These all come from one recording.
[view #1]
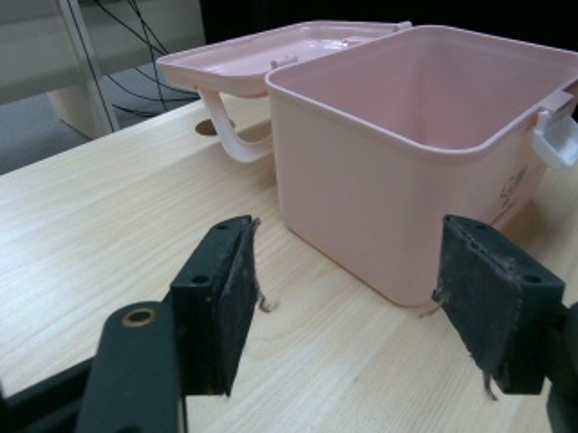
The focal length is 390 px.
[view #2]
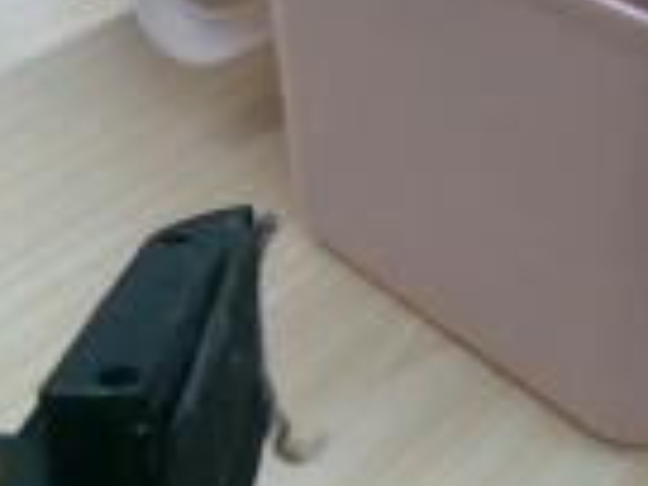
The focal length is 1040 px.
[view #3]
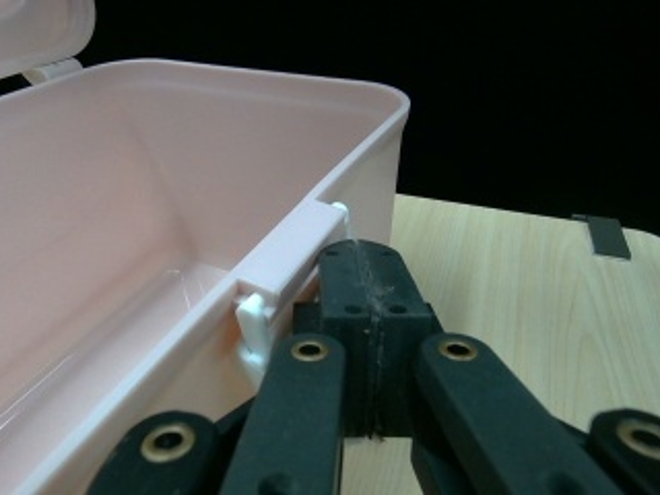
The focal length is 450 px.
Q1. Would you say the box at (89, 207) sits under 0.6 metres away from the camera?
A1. Yes

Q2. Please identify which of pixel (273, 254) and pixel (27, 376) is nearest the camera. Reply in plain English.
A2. The closer one is pixel (273, 254).

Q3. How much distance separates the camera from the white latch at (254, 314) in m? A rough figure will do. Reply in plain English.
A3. Depth: 0.08 metres.

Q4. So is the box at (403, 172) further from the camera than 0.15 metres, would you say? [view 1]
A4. Yes

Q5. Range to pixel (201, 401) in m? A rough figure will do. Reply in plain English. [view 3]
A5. About 0.08 metres.

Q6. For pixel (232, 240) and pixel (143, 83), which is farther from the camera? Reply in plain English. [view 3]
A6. The farther one is pixel (232, 240).

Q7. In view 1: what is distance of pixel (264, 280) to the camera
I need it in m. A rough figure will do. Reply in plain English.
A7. Somewhere near 0.29 metres.

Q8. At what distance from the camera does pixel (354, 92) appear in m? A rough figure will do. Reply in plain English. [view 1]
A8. Approximately 0.34 metres.

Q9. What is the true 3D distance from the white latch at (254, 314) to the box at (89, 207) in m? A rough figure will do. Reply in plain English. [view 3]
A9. That's roughly 0.19 metres.

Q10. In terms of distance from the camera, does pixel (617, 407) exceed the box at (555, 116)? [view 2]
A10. Yes

